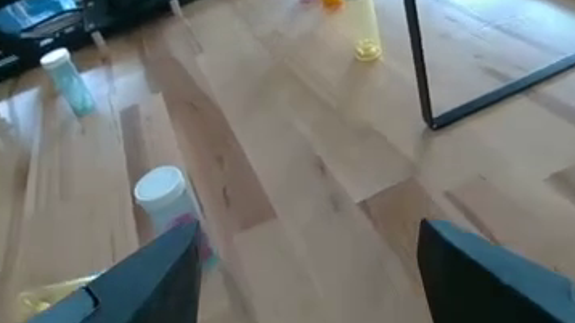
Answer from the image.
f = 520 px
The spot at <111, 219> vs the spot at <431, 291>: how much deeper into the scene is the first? It's 260 mm deeper.
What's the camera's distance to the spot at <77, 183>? 409 mm.
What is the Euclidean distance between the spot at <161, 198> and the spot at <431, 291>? ~186 mm
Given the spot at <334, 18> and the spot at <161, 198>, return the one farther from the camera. It would be the spot at <334, 18>.
